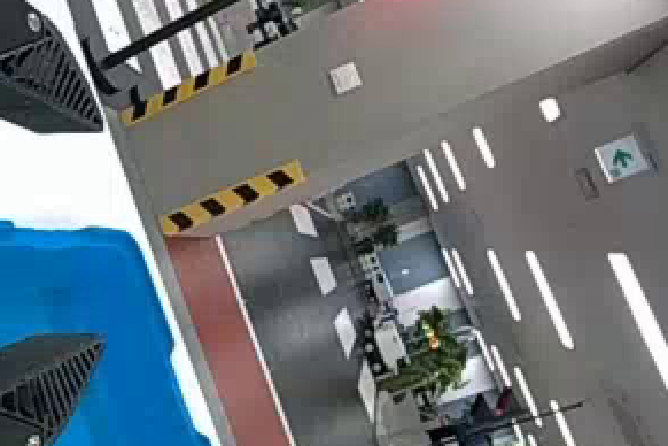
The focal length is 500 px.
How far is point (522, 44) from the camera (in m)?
2.234
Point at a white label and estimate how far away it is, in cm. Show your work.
Position in the image: (623, 162)
Edge pixels: (615, 140), (629, 176)
Size in the image = √((629 - 615)² + (176 - 140)²) = 39 px
Physical size ≈ 23.3 cm
Depth = focal length × physical size / size in the image = 500 × 23.3 / 39 = 298.7 cm
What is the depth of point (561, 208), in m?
4.697
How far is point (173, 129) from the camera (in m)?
2.627
